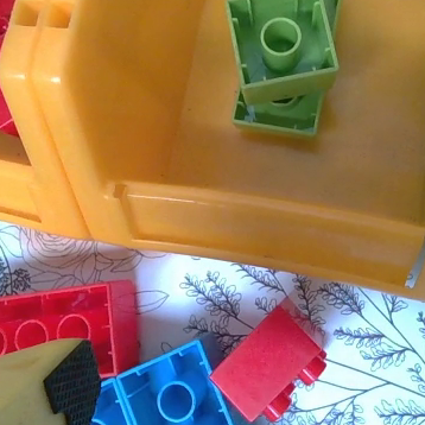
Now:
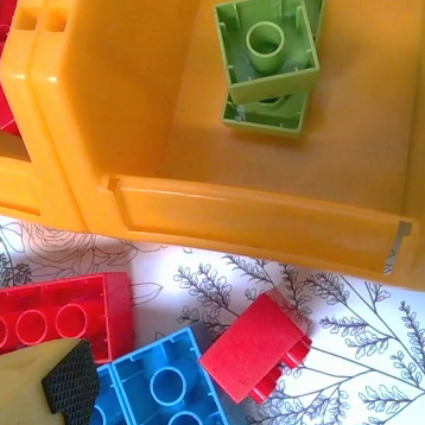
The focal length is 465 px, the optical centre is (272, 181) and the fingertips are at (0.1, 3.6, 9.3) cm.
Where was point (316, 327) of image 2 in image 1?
[330, 338]
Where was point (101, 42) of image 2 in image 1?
[106, 39]
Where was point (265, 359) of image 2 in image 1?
[279, 374]
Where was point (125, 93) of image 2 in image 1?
[131, 93]
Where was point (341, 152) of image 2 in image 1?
[357, 156]
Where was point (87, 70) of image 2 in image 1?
[92, 69]
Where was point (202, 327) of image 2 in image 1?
[211, 338]
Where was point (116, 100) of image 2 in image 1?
[122, 100]
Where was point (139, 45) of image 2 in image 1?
[146, 42]
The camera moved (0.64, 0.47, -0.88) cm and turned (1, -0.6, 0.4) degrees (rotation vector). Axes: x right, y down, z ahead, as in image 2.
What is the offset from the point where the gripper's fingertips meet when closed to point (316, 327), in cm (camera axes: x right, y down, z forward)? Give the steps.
In image 1: (330, 338)
Lens distortion: small
Without the rotation = (330, 338) rotated by (-1, 0.6, -0.4) degrees = (336, 347)
Disparity in x = 336 - 316 = 20 px
Pixels from centre = 336 - 272 = 64 px
Depth = (focal length * move right - pixels from centre * move ahead) / disparity = (465 * 0.64 - 64 * (-0.88)) / 20 = (297.6 - (-56.32)) / 20 = 353.92 / 20 = 17.7 cm
Right of the camera = (x - centre x) * depth / focal length = (316 - 272) * 17.7 / 465 = 1.7 cm
Down from the camera = (y - centre y) * depth / focal length = (327 - 181) * 17.7 / 465 = 5.6 cm
From the fingertips = (right, down, depth) - fingertips = (1.7, 5.6, 17.7) - (0.1, 3.6, 9.3) = (1.6, 2.0, 8.4) cm
Is that point where the fingertips would close? no
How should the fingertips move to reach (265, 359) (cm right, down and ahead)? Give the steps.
In image 1: (279, 374)
Lens distortion: small
Without the rotation = (279, 374) rotated by (-1, 0.6, -0.4) degrees = (285, 384)
Disparity in y = 384 - 359 = 25 px
Pixels from centre = 384 - 181 = 203 px
Depth = (focal length * move down - pixels from centre * move ahead) / disparity = (465 * 0.47 - 203 * (-0.88)) / 25 = (218.55 - (-178.64)) / 25 = 397.19 / 25 = 15.9 cm
Right of the camera = (x - centre x) * depth / focal length = (265 - 272) * 15.9 / 465 = -0.2 cm
Down from the camera = (y - centre y) * depth / focal length = (359 - 181) * 15.9 / 465 = 6.1 cm
From the fingertips = (right, down, depth) - fingertips = (-0.2, 6.1, 15.9) - (0.1, 3.6, 9.3) = (-0.3, 2.5, 6.6) cm
Is that point where the fingertips would close? no
